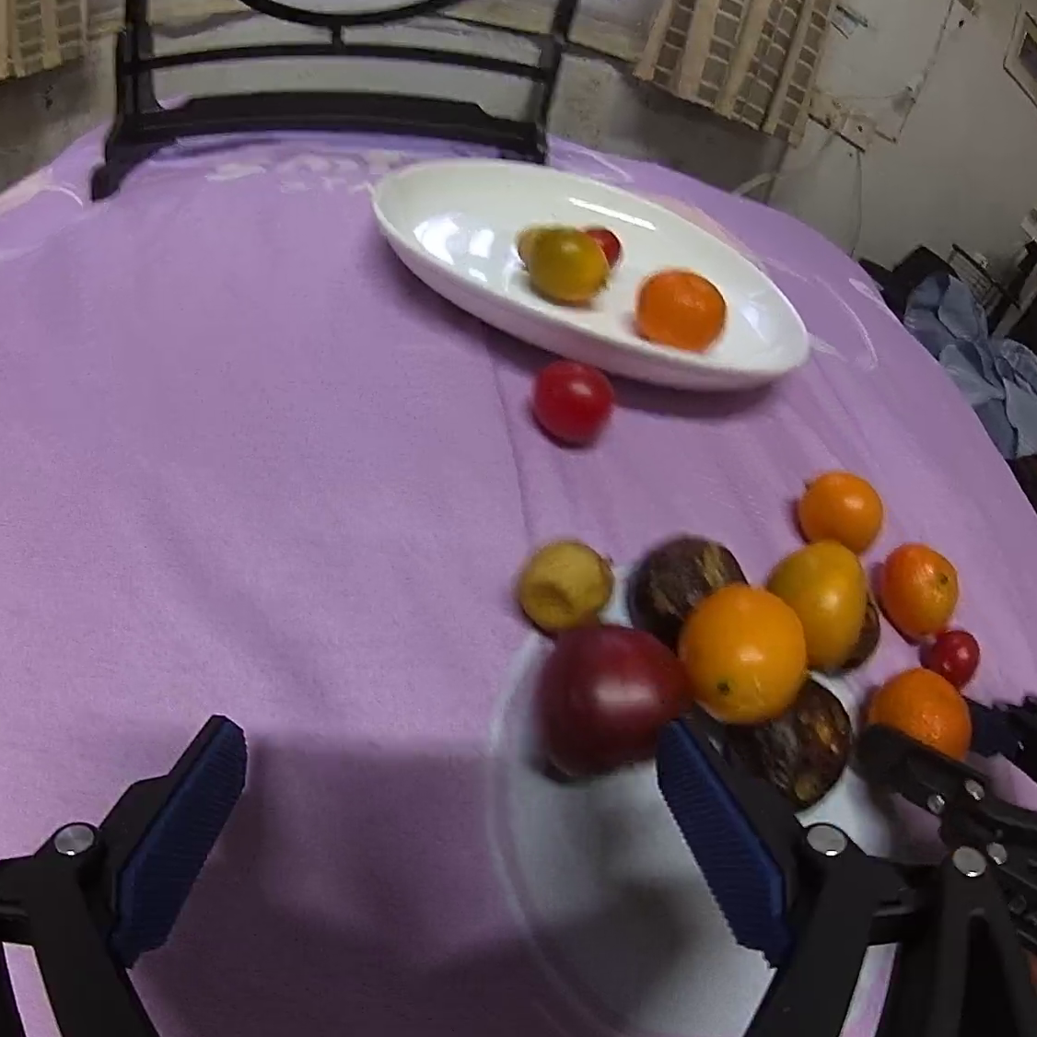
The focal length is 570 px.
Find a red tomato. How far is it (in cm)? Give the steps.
Location: (573, 397)
Opposite edges: (533, 393), (610, 413)
Apparent span = √((610 - 533)² + (413 - 393)²) = 80 px
Real span ≈ 2.9 cm
Depth = focal length · real span / apparent span = 570 · 2.9 / 80 = 20.7 cm
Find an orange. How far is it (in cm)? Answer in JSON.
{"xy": [741, 646], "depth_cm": 11.8}
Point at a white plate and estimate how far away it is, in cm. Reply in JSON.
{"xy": [455, 218], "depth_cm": 29.6}
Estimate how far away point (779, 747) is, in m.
0.128
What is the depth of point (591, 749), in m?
0.123
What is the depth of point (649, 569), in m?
0.162
